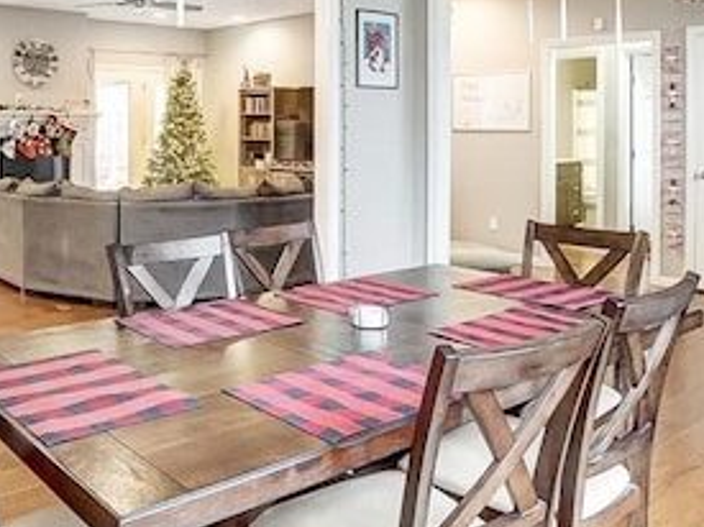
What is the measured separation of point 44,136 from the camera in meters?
7.45

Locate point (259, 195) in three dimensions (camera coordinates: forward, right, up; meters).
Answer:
(5.54, -0.69, 0.50)

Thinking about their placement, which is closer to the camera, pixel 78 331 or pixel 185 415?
pixel 185 415

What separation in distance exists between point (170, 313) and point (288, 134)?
7608 mm

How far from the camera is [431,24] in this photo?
181 inches

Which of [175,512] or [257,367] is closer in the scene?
[175,512]

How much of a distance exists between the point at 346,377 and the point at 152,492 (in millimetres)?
611

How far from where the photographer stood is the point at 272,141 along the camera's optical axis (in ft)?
32.2

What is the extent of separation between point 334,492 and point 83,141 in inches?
311

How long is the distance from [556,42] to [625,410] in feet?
18.3

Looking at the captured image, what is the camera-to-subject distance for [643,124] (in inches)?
279

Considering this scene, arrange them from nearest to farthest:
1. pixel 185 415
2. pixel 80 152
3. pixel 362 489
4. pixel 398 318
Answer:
pixel 185 415
pixel 362 489
pixel 398 318
pixel 80 152

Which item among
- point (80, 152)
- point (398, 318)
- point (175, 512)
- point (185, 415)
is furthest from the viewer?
point (80, 152)

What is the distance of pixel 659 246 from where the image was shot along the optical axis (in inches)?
267

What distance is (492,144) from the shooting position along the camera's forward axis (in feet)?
24.4

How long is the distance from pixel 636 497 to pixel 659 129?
507 cm

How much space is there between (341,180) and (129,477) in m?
3.32

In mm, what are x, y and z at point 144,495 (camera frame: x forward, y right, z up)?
(1169, -313, -337)

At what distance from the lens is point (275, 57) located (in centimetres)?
968

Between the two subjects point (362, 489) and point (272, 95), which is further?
point (272, 95)

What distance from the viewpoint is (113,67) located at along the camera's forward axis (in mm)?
9562

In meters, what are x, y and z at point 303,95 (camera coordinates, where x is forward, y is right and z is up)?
(9.36, -0.62, 2.09)

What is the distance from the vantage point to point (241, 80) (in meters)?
10.0
